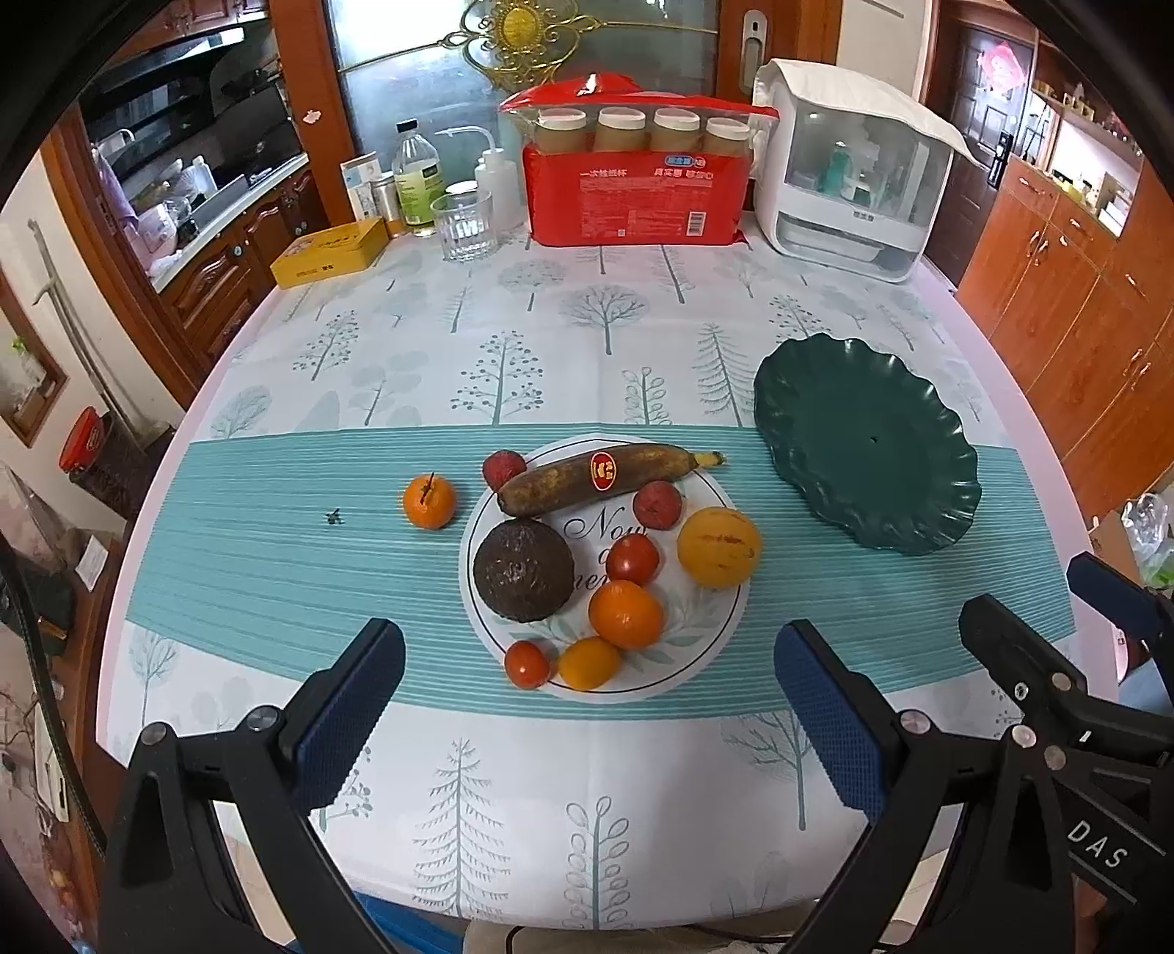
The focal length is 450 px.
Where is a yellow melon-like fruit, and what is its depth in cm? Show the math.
Pixel: (717, 547)
Endpoints: (690, 576), (748, 519)
Size in the image = sqrt((748 - 690)^2 + (576 - 519)^2) = 81 px
Real size ≈ 5.0 cm
Distance from the camera = focal length * real size / size in the image = 450 * 5.0 / 81 = 27.8 cm
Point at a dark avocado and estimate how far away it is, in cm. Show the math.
Pixel: (523, 571)
Endpoints: (523, 519), (523, 623)
Size in the image = 623 - 519 = 104 px
Real size ≈ 6.1 cm
Distance from the camera = focal length * real size / size in the image = 450 * 6.1 / 104 = 26.4 cm
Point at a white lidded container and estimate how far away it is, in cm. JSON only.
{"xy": [852, 177], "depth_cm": 40.4}
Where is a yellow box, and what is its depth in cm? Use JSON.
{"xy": [331, 254], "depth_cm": 52.1}
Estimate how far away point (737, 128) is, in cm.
38.6
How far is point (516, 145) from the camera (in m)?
0.488
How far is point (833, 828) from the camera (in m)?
0.198
